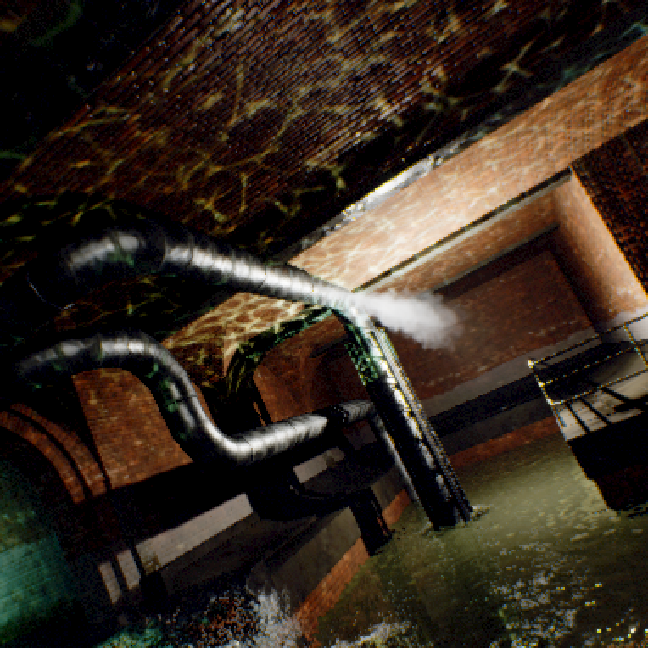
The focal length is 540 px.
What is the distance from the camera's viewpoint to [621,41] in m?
7.04

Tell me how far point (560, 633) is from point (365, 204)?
12.1m

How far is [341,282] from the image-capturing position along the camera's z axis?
40.5 feet

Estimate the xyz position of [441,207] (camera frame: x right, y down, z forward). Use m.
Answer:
(2.20, -2.17, 11.14)

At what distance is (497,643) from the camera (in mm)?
11142

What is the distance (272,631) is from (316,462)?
10.1 meters

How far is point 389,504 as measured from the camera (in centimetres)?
1479

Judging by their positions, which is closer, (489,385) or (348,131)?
(348,131)

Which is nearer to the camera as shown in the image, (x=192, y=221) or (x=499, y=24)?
(x=499, y=24)

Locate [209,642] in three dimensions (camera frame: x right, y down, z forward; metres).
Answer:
(-1.49, 4.14, 6.55)

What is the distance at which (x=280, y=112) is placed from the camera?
5.80 meters

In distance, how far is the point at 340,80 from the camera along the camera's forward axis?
582 cm

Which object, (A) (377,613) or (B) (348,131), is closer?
(B) (348,131)

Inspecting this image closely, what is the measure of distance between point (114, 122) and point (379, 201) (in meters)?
4.34

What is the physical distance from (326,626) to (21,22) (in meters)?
9.26

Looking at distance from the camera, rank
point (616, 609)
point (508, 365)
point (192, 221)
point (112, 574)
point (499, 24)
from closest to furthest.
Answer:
point (499, 24)
point (192, 221)
point (112, 574)
point (616, 609)
point (508, 365)

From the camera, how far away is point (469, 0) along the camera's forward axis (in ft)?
18.7

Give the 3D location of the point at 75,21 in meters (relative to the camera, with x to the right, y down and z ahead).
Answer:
(-1.43, -1.71, 3.13)

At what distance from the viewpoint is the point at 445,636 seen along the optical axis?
13.6 m

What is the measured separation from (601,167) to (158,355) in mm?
9001

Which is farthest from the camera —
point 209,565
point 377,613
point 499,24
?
point 377,613

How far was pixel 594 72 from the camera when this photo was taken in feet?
28.5

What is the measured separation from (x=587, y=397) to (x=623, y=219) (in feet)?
13.7
